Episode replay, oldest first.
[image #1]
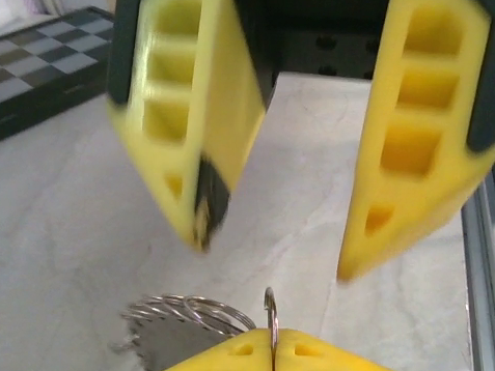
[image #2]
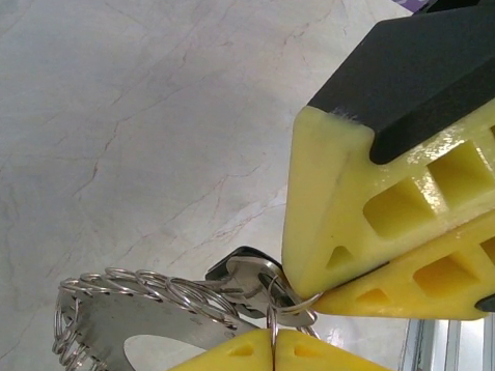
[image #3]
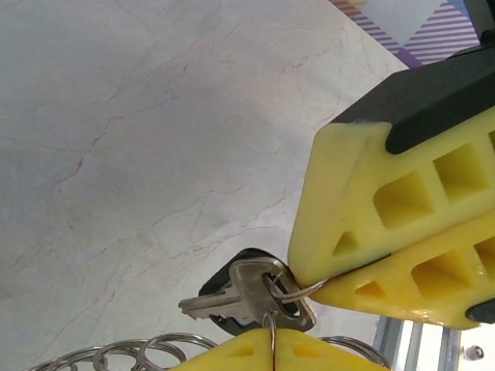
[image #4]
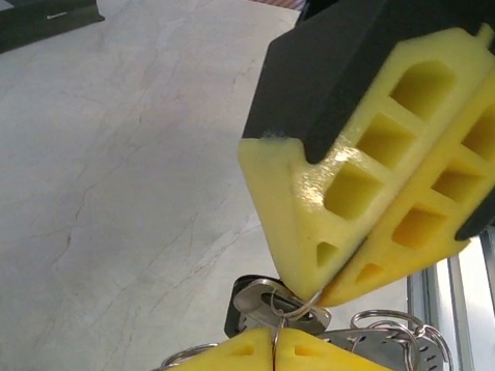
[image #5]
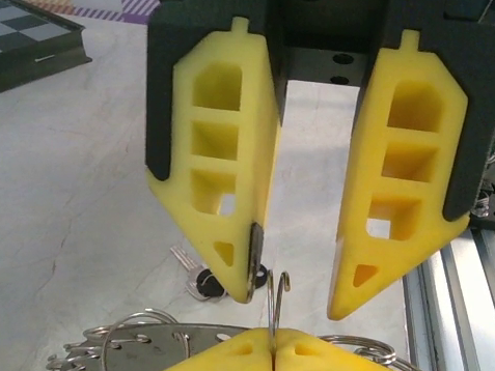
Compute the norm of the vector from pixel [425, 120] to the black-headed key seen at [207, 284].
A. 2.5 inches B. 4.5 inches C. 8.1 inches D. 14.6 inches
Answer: C
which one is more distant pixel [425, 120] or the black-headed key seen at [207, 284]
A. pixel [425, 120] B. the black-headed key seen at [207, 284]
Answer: B
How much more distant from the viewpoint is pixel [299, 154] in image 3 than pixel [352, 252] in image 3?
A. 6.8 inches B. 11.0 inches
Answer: B
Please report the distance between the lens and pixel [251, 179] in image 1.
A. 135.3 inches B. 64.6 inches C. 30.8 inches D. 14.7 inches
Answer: D
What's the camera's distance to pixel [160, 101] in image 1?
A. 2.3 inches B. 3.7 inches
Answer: B
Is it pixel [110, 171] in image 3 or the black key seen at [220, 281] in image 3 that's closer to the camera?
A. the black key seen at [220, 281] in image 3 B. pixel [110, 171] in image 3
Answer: A
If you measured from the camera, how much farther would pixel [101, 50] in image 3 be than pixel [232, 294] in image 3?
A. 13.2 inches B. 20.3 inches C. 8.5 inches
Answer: C
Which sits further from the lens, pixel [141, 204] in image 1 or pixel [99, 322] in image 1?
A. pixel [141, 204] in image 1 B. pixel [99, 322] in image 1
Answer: A
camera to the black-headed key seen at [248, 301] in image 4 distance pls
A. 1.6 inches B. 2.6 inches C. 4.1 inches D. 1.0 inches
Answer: C
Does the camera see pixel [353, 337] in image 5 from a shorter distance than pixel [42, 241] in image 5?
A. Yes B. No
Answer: A
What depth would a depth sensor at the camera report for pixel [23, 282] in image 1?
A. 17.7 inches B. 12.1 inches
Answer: B
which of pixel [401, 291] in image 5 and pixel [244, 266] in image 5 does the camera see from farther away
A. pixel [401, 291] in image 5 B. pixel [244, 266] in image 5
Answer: A
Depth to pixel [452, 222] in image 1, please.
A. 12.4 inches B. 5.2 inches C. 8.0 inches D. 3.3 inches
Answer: A
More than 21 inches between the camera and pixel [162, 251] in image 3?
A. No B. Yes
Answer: A
